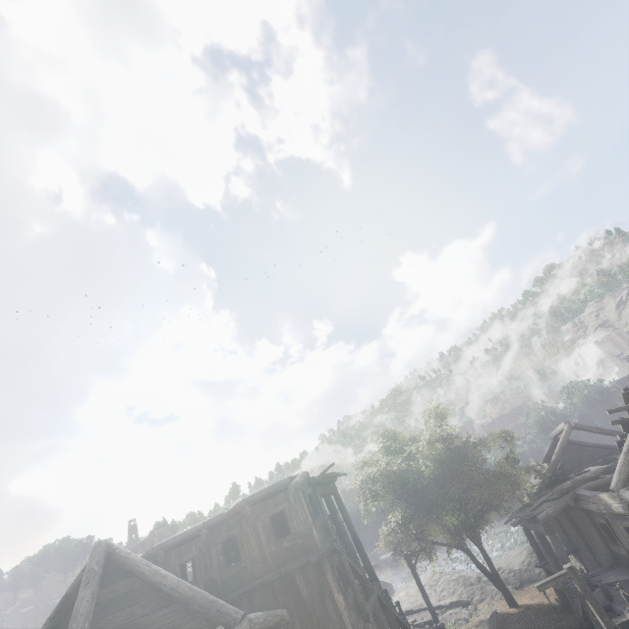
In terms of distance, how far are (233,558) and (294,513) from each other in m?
12.1

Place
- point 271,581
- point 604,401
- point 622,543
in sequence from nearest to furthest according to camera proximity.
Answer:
point 271,581, point 622,543, point 604,401

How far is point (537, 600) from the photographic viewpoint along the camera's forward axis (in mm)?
20438

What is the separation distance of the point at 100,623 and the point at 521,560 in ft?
101

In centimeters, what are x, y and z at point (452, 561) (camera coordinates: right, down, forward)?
(1880, 3365, 4281)

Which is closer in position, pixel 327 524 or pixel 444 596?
pixel 327 524

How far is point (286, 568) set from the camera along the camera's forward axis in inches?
488

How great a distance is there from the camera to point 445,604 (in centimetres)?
2436

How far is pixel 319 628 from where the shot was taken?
37.5 feet

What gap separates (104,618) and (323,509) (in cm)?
874

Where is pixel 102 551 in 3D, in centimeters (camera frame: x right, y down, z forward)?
(-649, 727, 963)

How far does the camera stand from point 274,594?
1220 cm

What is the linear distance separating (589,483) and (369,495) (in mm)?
14424

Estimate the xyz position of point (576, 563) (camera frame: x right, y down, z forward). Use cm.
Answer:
(1655, 1574, 1988)

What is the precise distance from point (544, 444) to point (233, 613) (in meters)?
68.0

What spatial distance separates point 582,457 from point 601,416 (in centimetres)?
4311

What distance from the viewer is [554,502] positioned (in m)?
17.3

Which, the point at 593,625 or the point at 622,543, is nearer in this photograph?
the point at 622,543

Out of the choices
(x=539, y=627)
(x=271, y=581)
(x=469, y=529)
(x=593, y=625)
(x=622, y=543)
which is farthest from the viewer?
(x=469, y=529)

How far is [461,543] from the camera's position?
23.1 meters

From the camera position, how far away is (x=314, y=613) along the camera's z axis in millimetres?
11602

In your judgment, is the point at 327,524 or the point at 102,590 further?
the point at 327,524

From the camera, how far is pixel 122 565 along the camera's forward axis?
9.53 metres
